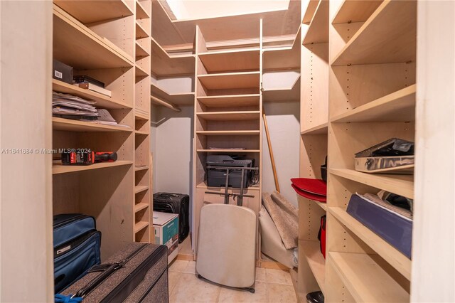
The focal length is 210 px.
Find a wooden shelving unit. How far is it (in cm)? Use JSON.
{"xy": [226, 116], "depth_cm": 198.0}
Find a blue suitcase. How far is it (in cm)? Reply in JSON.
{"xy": [74, 247], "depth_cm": 106.3}
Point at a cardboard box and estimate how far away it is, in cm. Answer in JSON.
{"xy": [167, 232], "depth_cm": 174.4}
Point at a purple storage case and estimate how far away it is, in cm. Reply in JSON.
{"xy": [382, 223], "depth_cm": 73.5}
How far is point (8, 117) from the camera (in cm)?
53.5
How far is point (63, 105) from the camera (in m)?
0.984
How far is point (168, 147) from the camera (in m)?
2.368
